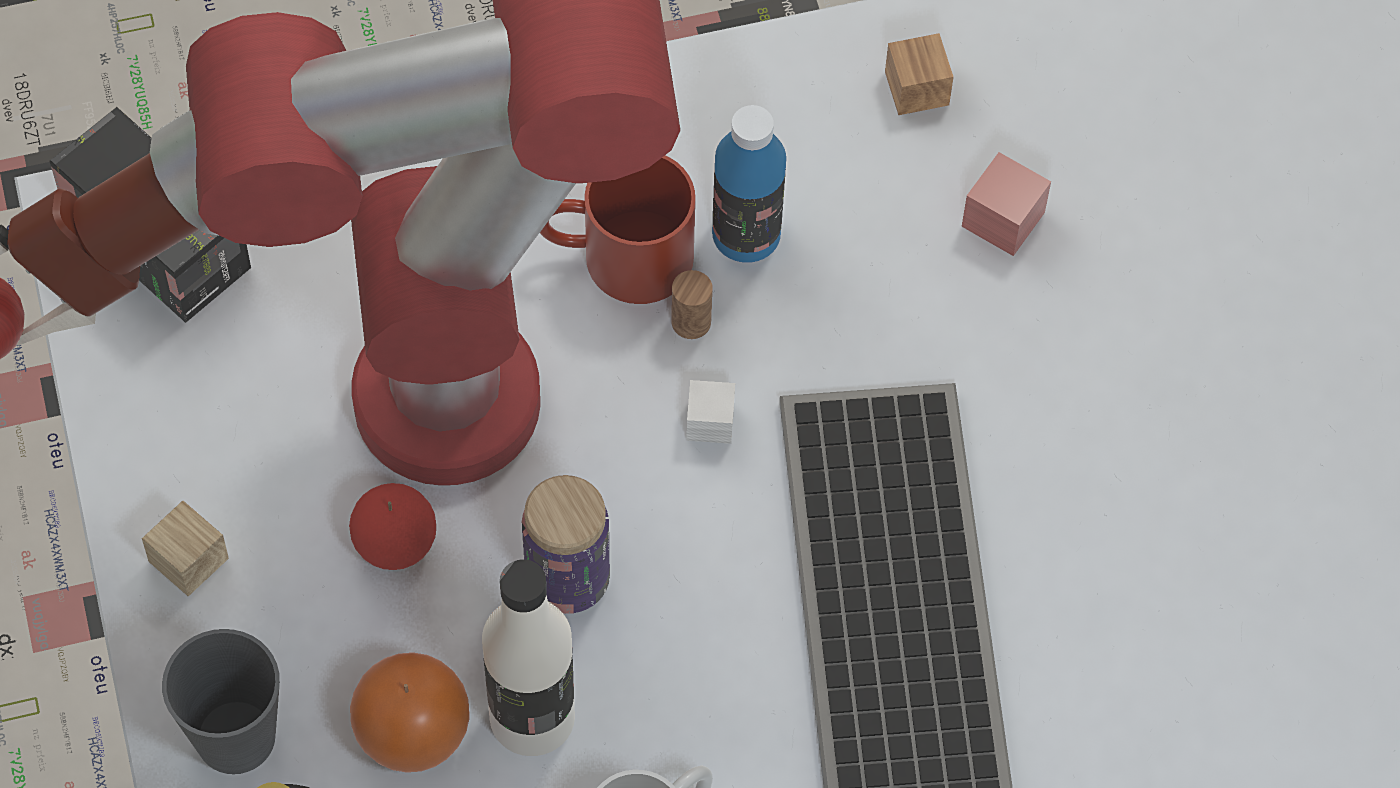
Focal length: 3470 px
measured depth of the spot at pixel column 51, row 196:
2.28 m
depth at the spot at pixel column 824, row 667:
2.45 m
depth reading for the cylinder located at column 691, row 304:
2.54 m
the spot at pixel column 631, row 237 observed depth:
2.62 m
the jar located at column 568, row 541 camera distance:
2.38 m
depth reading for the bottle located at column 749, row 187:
2.52 m
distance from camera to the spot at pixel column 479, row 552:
2.50 m
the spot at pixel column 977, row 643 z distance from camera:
2.45 m
